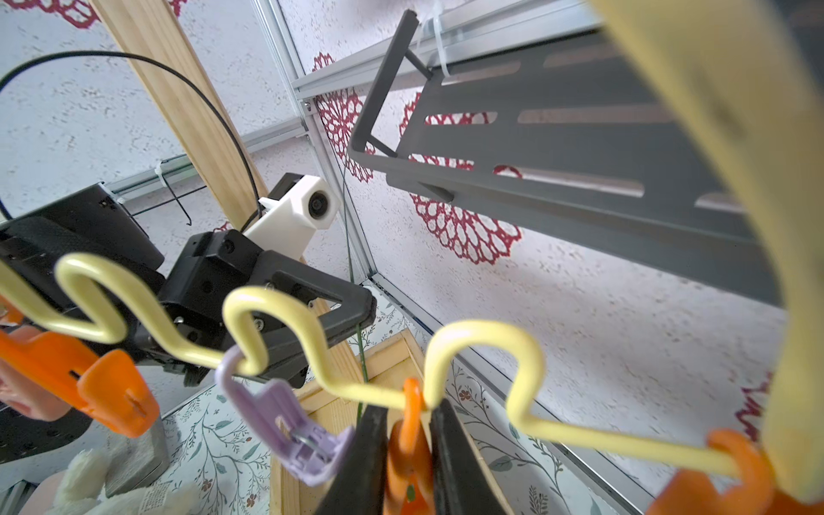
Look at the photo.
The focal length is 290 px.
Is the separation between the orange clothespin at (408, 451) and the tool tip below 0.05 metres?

yep

